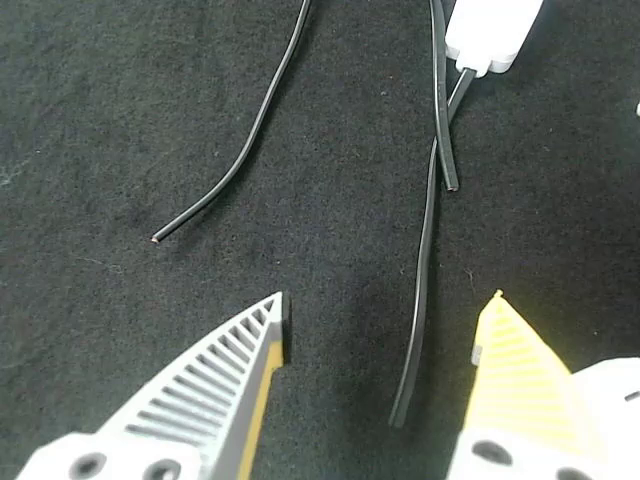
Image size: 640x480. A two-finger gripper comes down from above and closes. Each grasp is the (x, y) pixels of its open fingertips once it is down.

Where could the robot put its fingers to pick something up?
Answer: [[163, 182], [228, 245]]

